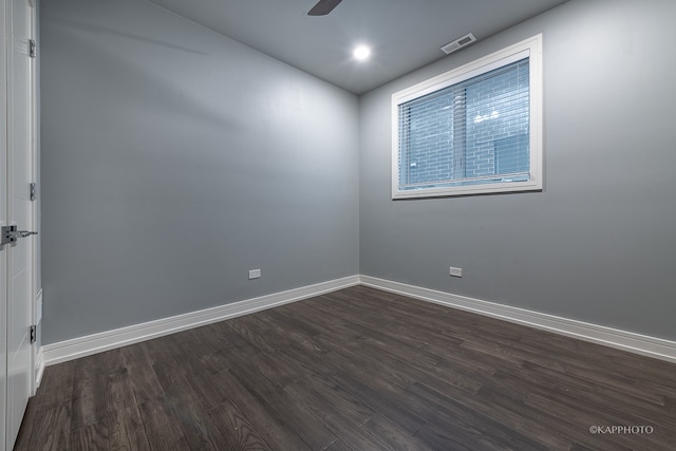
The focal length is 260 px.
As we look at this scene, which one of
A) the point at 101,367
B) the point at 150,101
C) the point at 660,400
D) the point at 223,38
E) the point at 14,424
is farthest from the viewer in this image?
the point at 223,38

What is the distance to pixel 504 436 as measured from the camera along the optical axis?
1.25m

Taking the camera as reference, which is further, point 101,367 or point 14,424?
point 101,367

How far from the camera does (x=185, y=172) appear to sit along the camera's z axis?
248 centimetres

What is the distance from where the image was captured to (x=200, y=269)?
256 cm

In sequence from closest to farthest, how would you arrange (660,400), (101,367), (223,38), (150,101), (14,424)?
(14,424), (660,400), (101,367), (150,101), (223,38)

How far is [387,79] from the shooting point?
3.64 meters

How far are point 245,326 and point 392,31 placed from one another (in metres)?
3.29

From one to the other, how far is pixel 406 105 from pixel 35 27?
3.49 metres

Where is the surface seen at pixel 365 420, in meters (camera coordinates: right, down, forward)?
(0.15, 1.02, 1.35)

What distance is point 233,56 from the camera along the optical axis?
110 inches

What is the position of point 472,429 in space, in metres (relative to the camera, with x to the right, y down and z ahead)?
(0.67, 1.02, 1.29)

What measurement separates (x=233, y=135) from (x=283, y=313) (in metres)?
2.01

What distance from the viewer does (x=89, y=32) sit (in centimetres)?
202

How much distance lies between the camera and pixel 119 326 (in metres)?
2.15

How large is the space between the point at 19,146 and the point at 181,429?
167 cm

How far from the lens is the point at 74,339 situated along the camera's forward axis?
1.97 m

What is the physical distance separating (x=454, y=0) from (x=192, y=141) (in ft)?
8.79

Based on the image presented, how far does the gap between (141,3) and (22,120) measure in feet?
5.17

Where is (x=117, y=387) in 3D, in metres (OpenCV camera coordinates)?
(-1.39, 1.02, 1.64)

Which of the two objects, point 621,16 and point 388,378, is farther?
point 621,16

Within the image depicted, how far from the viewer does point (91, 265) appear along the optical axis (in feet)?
6.66

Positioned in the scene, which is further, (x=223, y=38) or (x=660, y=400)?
(x=223, y=38)
